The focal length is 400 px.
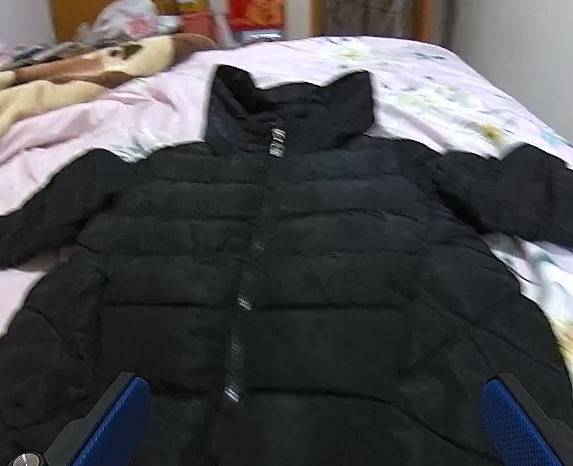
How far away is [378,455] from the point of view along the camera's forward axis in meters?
0.22

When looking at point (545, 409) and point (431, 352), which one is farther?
point (431, 352)

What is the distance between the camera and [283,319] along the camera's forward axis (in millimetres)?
315

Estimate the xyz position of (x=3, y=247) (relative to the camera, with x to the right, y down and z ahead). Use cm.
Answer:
(-40.6, 1.2, 46.4)

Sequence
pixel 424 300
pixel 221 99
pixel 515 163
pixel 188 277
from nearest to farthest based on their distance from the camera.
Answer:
pixel 424 300, pixel 188 277, pixel 515 163, pixel 221 99

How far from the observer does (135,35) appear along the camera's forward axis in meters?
1.88

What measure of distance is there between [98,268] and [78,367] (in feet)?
0.41

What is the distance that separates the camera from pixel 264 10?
251.7 cm

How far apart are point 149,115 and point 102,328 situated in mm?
618

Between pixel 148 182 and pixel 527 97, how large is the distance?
186.2cm

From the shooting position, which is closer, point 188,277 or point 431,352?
point 431,352

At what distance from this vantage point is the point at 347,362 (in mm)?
276

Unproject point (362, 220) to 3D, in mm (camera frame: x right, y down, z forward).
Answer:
(81, -14, 425)

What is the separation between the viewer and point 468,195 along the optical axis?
420mm

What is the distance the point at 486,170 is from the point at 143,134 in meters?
0.61

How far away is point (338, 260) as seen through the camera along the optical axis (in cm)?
37.0

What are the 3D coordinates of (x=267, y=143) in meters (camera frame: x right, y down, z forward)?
(-0.030, -0.135, 0.591)

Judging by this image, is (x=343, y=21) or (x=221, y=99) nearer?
(x=221, y=99)

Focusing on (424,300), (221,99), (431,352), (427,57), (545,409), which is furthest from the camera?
(427,57)

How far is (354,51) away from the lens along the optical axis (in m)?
1.22

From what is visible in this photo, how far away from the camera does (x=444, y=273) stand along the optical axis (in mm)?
340

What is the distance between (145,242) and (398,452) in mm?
331

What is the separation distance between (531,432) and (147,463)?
0.24 meters
